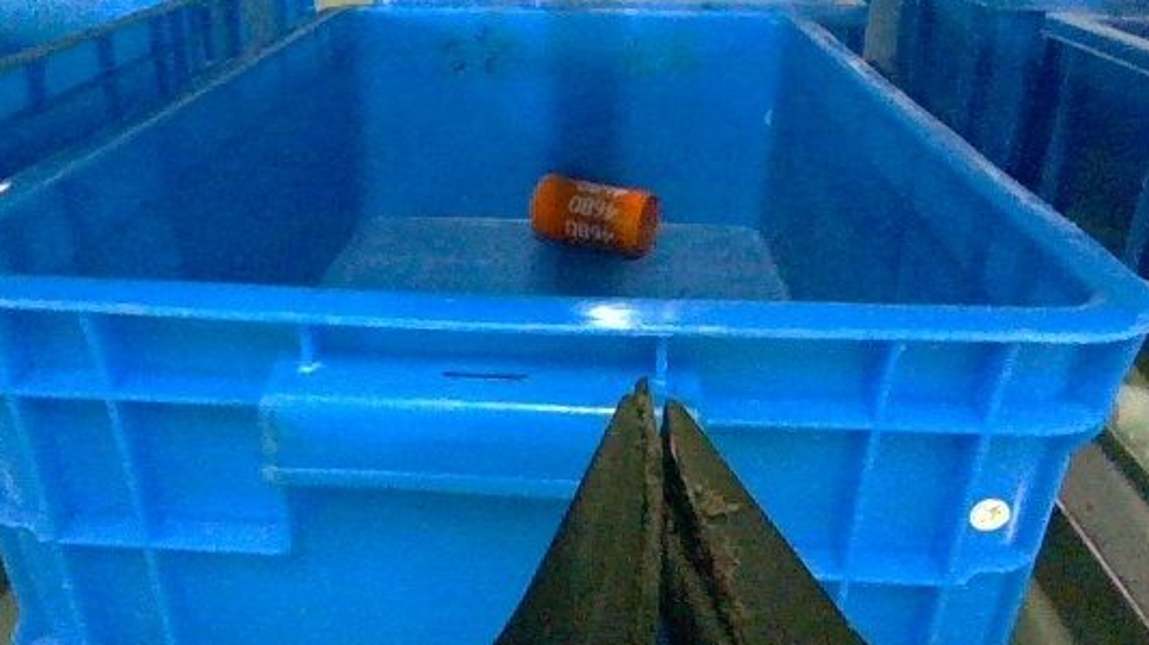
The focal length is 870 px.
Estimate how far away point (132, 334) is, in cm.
20.9
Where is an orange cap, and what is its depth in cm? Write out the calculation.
Location: (594, 216)
Opposite edges: (530, 204), (657, 227)
Size in pixels = √((657 − 530)² + (227 − 204)²) = 129 px
Real size ≈ 8.7 cm
Depth = focal length × real size ÷ size in pixels = 870 × 8.7 ÷ 129 = 58.7 cm
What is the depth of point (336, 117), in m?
0.572
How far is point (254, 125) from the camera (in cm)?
43.9
